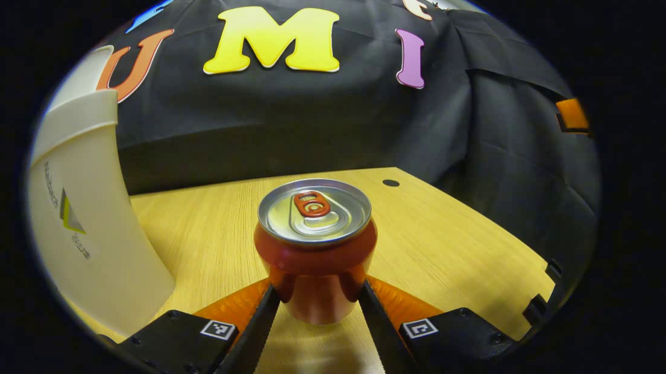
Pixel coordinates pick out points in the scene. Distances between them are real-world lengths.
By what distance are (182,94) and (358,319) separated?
2.017ft

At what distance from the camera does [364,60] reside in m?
0.45

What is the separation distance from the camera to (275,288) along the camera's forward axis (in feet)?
0.34

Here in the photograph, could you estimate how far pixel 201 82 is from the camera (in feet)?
1.07

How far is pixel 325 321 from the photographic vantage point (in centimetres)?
11.2

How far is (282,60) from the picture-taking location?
38.3 cm

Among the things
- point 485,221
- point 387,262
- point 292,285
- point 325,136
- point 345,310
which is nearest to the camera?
point 292,285

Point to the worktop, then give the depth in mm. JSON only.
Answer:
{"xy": [450, 244], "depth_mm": 293}

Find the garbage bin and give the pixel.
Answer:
[82,221]

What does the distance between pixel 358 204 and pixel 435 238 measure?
29.3 centimetres

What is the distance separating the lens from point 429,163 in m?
0.72

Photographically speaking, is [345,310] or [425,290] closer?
[345,310]

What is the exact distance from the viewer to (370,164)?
2.116 feet

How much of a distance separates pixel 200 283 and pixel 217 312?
6.91 inches

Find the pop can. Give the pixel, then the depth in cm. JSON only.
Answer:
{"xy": [314, 244], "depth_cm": 7.5}

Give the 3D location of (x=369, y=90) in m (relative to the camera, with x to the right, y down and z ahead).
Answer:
(0.112, -0.334, 0.508)

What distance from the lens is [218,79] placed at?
0.34 metres

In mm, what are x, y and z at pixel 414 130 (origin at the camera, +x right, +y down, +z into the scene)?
(303, -243, 645)

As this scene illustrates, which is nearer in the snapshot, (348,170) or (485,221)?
(485,221)

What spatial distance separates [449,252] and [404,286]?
12.6cm
